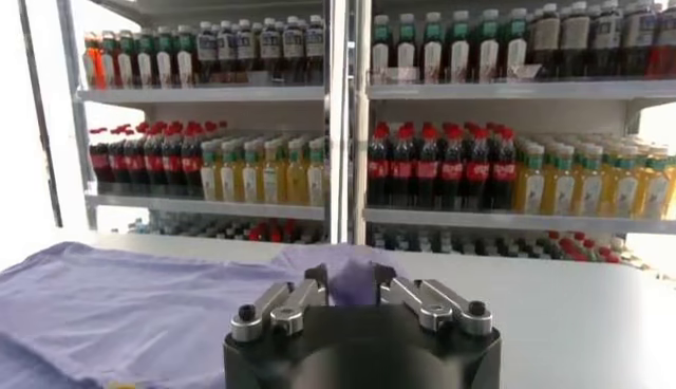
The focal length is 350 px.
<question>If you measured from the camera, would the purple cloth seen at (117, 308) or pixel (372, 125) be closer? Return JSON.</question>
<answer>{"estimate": "purple cloth seen at (117, 308)"}</answer>
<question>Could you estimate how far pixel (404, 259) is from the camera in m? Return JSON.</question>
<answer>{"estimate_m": 0.505}</answer>
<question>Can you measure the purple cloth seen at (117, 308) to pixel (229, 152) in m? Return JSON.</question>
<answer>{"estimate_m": 0.807}</answer>
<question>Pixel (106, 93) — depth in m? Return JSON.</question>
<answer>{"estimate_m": 1.175}</answer>
